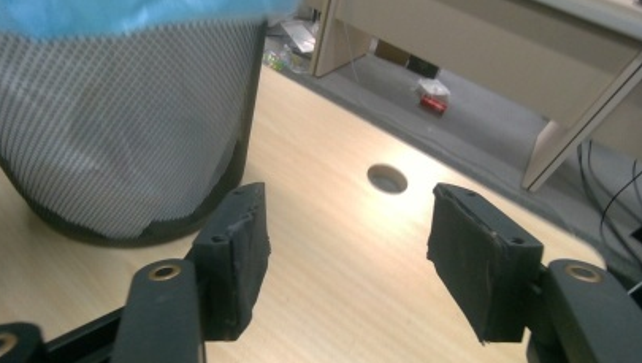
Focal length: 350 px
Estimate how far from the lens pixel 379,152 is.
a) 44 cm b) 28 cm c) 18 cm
a
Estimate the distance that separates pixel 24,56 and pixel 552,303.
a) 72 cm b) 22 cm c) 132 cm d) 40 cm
b
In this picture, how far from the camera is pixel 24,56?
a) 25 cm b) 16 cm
b
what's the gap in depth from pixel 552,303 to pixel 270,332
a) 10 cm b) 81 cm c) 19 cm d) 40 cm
c
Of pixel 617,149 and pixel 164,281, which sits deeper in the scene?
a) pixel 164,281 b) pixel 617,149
b
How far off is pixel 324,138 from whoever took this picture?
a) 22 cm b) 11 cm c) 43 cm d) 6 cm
c
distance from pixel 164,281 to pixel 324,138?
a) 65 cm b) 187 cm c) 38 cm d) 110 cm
c
